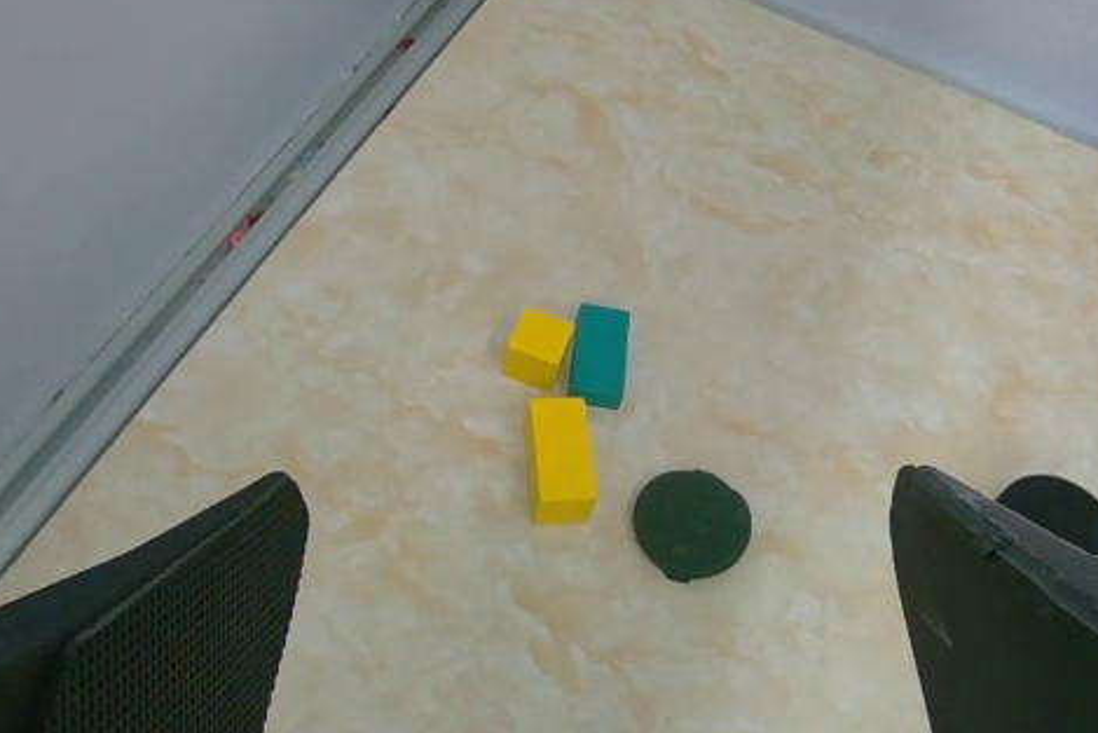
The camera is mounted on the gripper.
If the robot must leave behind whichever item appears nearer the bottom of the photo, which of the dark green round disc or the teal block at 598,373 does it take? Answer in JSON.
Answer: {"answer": "the teal block"}
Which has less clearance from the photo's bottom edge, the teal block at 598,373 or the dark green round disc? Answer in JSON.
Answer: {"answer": "the dark green round disc"}
